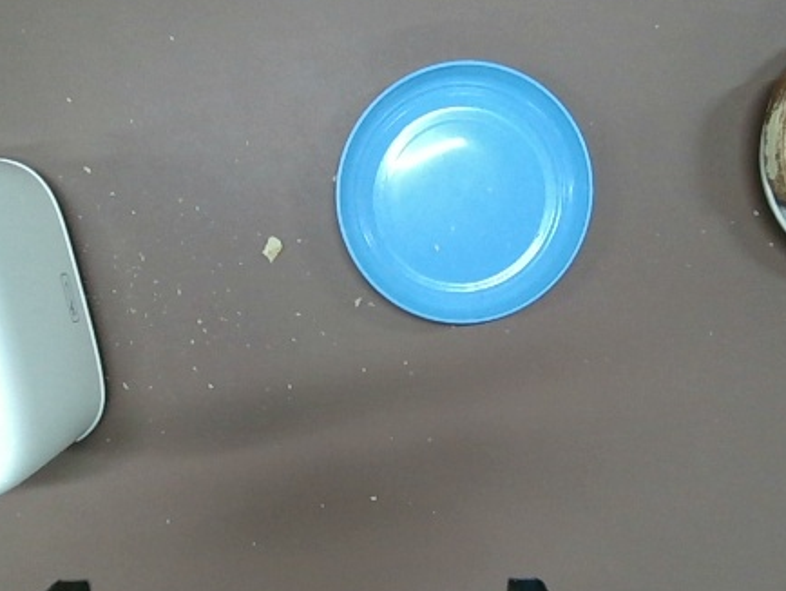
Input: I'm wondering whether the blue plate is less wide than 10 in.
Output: yes
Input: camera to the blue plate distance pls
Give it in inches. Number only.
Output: 22
